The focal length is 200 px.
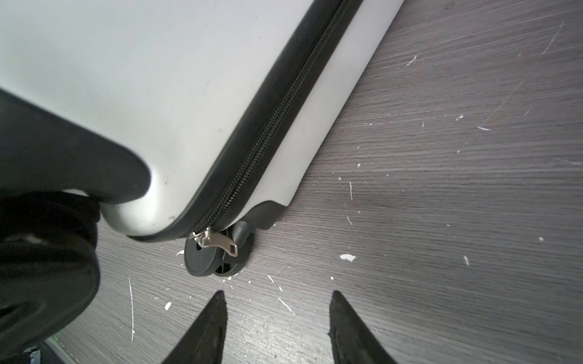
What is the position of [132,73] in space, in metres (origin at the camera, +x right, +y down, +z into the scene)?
(-0.057, -0.040, 0.080)

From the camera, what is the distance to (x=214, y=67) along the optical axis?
97mm

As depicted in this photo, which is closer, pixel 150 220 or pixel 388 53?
pixel 150 220

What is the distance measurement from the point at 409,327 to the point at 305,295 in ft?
0.26

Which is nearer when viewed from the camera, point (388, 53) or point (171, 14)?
point (171, 14)

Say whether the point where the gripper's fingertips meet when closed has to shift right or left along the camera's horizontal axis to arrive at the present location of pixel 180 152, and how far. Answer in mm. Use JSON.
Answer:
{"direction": "left", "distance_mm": 46}

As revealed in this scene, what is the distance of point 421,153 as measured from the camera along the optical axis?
176 millimetres

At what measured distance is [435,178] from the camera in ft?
0.54

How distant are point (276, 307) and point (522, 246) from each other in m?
0.19

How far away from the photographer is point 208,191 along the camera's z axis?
0.363 feet

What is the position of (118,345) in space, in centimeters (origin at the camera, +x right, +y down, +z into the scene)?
(-21.7, 20.6, 27.5)

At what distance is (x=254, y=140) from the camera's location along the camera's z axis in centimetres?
12.1

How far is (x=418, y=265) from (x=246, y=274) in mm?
158

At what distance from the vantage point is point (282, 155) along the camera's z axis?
161 millimetres

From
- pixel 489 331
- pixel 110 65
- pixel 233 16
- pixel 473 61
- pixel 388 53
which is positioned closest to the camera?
pixel 110 65

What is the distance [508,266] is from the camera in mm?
134

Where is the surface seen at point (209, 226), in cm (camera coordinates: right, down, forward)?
(-4.2, 2.4, 12.4)

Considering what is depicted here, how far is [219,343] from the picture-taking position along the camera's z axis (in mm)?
63

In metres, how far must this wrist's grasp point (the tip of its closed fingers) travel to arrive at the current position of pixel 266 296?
0.12

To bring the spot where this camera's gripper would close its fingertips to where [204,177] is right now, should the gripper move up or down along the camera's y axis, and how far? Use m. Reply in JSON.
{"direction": "up", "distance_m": 0.053}

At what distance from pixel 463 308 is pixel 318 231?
0.364 ft

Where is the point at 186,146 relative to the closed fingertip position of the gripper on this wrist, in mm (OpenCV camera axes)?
(-44, -67, 4)

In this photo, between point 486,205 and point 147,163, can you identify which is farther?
point 486,205

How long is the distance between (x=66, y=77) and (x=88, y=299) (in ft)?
0.30

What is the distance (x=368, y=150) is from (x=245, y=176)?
13.0 cm

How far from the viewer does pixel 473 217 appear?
0.488ft

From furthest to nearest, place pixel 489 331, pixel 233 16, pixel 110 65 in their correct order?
pixel 489 331
pixel 233 16
pixel 110 65
